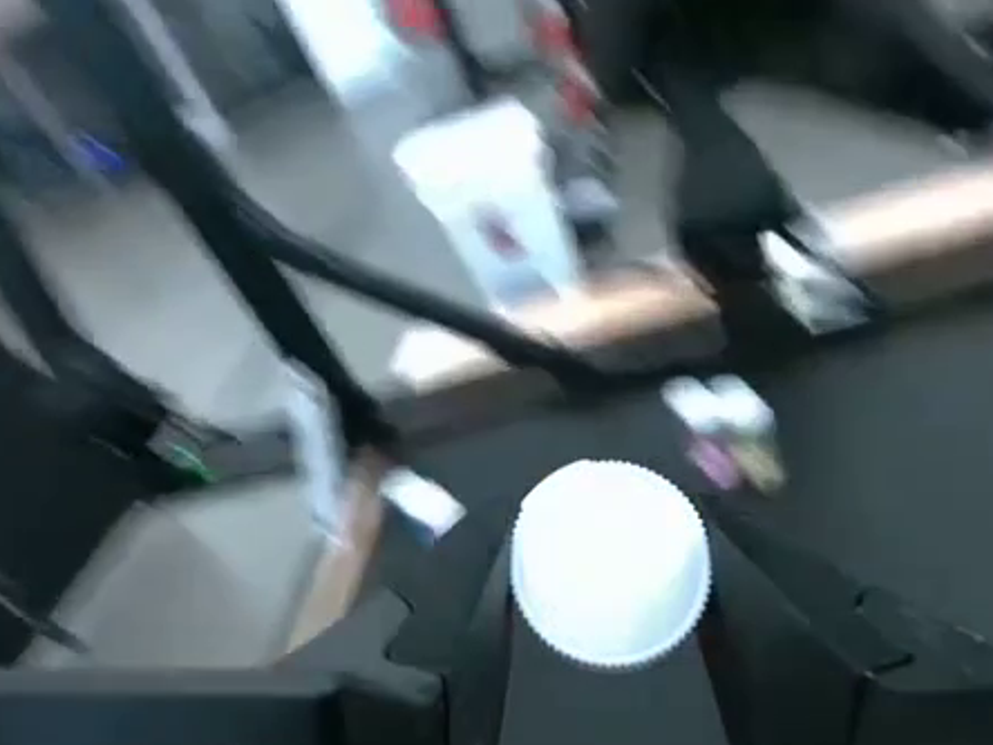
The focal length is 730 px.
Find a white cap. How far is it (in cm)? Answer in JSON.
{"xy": [609, 564], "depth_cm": 9.0}
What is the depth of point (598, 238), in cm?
275.4
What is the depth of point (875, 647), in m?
0.061
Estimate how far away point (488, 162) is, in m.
2.261
